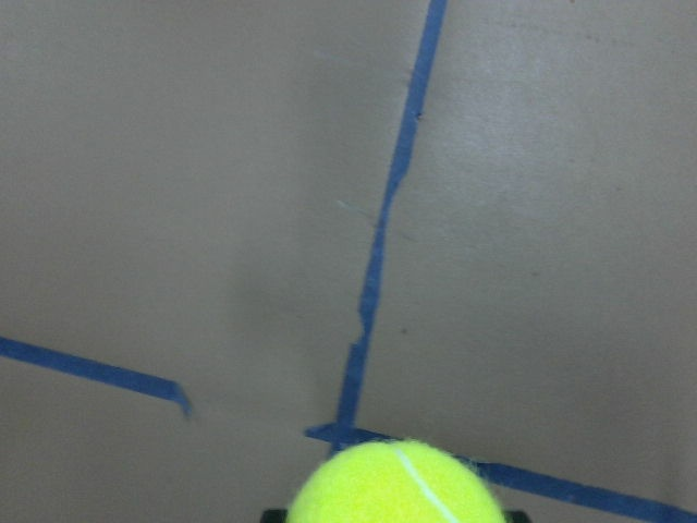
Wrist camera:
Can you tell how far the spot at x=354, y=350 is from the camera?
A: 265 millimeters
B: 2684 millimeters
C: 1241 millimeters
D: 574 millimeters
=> A
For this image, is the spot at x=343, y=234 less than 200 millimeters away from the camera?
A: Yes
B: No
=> B
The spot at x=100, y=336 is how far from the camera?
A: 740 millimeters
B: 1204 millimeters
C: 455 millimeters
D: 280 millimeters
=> D
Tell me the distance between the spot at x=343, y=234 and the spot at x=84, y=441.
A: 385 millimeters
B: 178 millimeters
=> B
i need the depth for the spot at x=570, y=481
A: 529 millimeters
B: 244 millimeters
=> B
